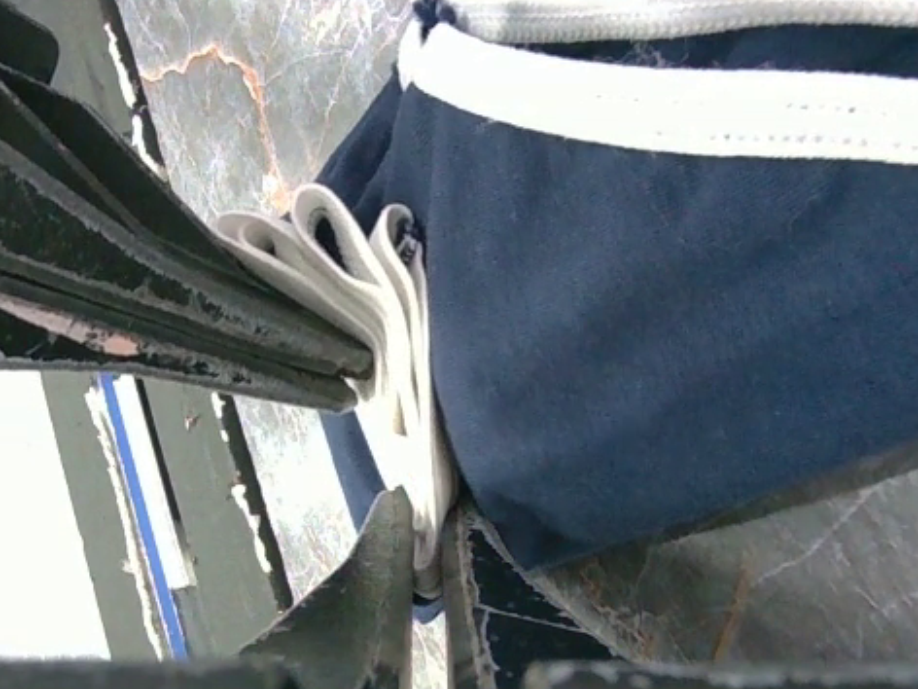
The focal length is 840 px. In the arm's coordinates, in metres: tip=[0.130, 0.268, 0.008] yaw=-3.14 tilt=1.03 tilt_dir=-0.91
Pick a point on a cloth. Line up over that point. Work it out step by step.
Cloth: pixel (724, 322)
Where the gripper would land: (464, 500)
Gap right in the image ≈ 0.058 m
Gap up in the image ≈ 0.034 m
Image right, in the arm's axes = (cos(yaw), sin(yaw)) = (cos(-3.14), sin(-3.14)) = (-1.000, -0.002)
Image up, in the arm's axes = (-sin(yaw), cos(yaw)) = (0.002, -1.000)
Move = gap right × image right + gap up × image up = 0.058 × (-1.000, -0.002) + 0.034 × (0.002, -1.000) = (-0.058, -0.034) m
Target = tip + move = (0.130, 0.268) + (-0.058, -0.034) = (0.072, 0.234) m
Length of the move = √((-0.058)² + (-0.034)²) = 0.067 m
Lined up to begin with (within 0.02 m)? 0.067 ≥ 0.02, so no
